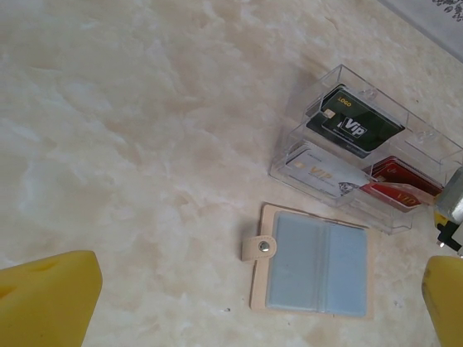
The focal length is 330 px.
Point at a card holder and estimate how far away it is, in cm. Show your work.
Location: (313, 259)
Endpoints: (304, 312), (312, 215)
Size in pixels = √((312 − 304)² + (312 − 215)²) = 97 px
True size ≈ 10.1 cm
Distance = focal length × true size / size in pixels = 330 × 10.1 / 97 = 34.4 cm
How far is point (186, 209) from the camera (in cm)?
30.9
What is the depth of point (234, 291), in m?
0.31
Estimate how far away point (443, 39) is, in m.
0.65
